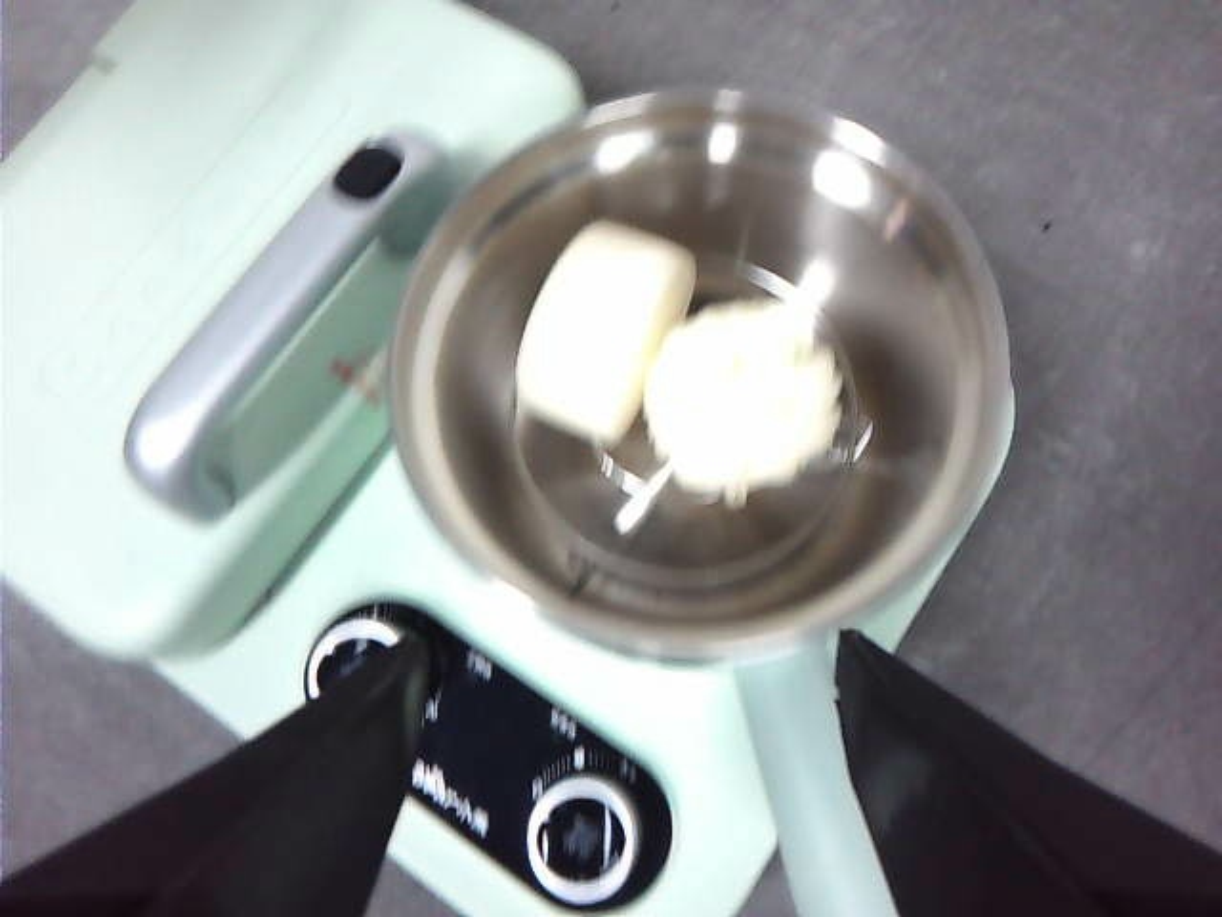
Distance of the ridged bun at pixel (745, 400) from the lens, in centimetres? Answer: About 22.6 centimetres from the camera.
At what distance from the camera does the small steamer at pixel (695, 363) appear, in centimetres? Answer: 22.9 centimetres, roughly.
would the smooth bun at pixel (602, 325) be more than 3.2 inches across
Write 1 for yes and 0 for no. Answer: 0
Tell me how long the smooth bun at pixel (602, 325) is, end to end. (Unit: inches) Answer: Estimated 2.4 inches.
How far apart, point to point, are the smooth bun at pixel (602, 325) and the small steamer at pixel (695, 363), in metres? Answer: My estimate is 0.028 metres.
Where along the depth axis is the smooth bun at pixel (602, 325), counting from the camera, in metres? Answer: Maybe 0.235 metres.
